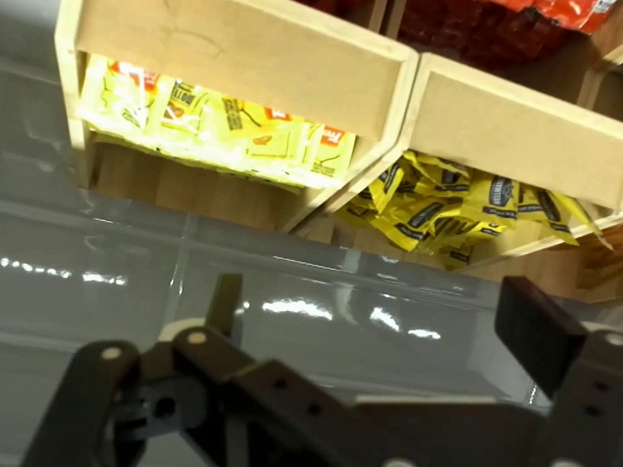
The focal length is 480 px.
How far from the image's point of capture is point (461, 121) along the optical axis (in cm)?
27.3

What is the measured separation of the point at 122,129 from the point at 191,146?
39mm

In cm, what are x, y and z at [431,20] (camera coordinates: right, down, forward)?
(9.3, -16.7, 38.1)

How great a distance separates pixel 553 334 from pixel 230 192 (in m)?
0.29

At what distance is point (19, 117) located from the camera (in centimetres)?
36.2

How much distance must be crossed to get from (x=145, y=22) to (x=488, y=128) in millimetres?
192

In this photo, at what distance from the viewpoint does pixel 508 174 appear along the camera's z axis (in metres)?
0.29

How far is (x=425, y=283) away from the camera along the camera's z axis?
48.8cm

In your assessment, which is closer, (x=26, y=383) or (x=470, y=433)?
(x=470, y=433)

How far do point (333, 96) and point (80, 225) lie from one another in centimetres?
24.4

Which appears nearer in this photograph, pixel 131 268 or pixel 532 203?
pixel 532 203

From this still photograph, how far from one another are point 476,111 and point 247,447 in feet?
0.77

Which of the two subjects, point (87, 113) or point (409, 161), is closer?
point (87, 113)

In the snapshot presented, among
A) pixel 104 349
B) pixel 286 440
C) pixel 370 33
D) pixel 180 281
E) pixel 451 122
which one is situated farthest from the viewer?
pixel 180 281

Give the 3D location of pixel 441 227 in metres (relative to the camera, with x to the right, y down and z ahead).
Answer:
(0.110, -0.005, 0.414)

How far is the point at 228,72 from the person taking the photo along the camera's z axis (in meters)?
0.23

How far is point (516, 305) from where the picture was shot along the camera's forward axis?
15.1 cm

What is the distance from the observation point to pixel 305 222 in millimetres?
371

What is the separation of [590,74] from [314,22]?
0.24m

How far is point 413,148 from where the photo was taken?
268mm

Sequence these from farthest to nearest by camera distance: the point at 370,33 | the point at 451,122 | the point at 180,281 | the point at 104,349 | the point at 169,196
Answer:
the point at 180,281 > the point at 169,196 > the point at 451,122 > the point at 370,33 > the point at 104,349

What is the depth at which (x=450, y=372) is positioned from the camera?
517mm

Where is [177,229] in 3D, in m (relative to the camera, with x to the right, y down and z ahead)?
(-0.114, -0.004, 0.396)
